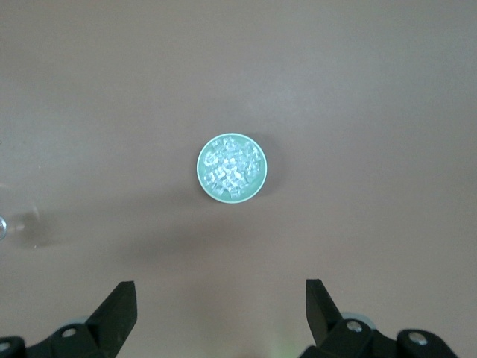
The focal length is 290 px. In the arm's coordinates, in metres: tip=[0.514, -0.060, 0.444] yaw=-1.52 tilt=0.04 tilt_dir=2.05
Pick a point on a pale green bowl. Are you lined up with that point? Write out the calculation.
Pale green bowl: at (254, 186)
Spot straight below the gripper: (239, 183)
Gap right in the picture ≈ 0.029 m
Gap up in the picture ≈ -0.005 m
Picture right, in the arm's axes = (cos(yaw), sin(yaw)) = (cos(-1.52), sin(-1.52)) = (0.051, -0.999)
Picture up, in the arm's axes = (-sin(yaw), cos(yaw)) = (0.999, 0.051)
Move = gap right * picture right + gap up * picture up = 0.029 * (0.051, -0.999) + (-0.005) * (0.999, 0.051) = (-0.004, -0.029) m
Goal = tip + move = (0.514, -0.060) + (-0.004, -0.029) = (0.510, -0.089) m
Length of the move = sqrt((-0.004)^2 + (-0.029)^2) = 0.029 m
Lined up (within 0.02 m)? 0.029 >= 0.02, so no
